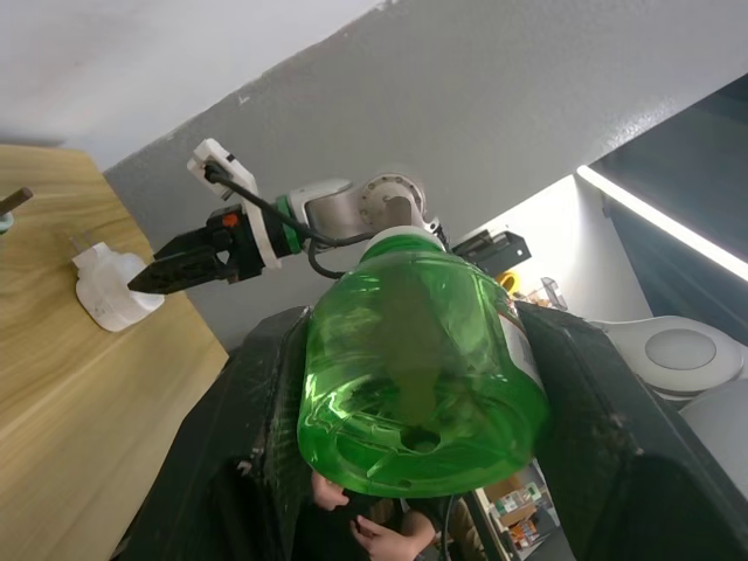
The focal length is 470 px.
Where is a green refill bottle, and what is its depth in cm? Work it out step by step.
Pixel: (424, 403)
Edge pixels: (307, 352), (537, 376)
Span in the image = √((537 − 307)² + (376 − 352)²) = 231 px
True span ≈ 3.7 cm
Depth = focal length × true span / span in the image = 470 × 3.7 / 231 = 7.5 cm
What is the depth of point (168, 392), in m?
0.421
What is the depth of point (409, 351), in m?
0.071
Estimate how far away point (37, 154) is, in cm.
43.7
